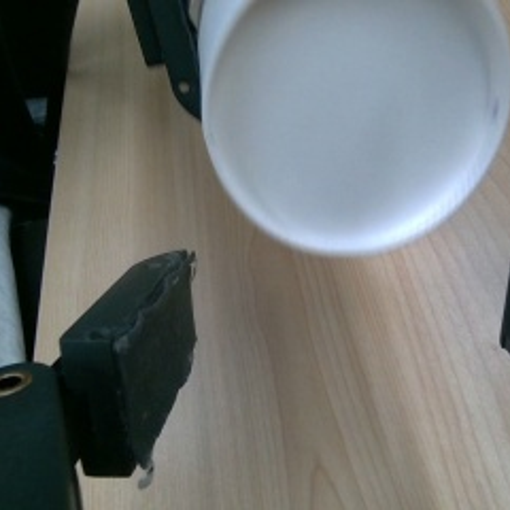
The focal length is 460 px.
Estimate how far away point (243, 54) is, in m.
0.092
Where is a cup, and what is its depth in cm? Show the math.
Position in the image: (358, 88)
Opposite edges: (202, 127), (504, 127)
Size in the image = 504 − 202 = 302 px
Actual size ≈ 6.4 cm
Distance = focal length × actual size ÷ size in the image = 460 × 6.4 ÷ 302 = 9.7 cm
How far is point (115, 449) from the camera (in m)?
0.069
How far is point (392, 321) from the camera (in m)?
0.201
